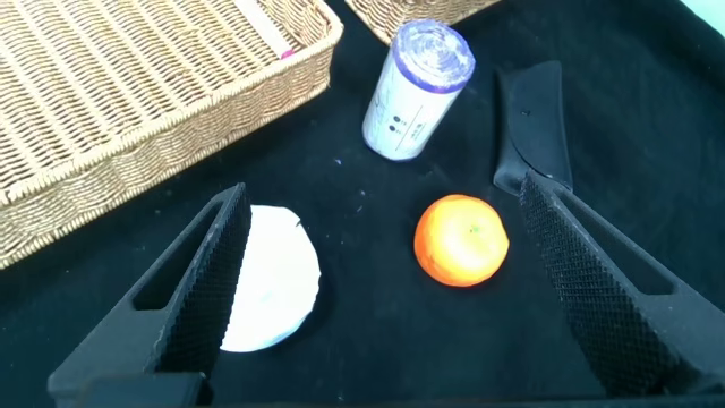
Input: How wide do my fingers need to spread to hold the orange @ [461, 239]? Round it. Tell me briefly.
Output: 7 cm, roughly.
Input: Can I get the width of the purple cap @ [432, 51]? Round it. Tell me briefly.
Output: About 6 cm, judging by the image.
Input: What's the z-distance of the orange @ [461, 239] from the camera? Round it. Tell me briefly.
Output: I'd estimate 28 cm.
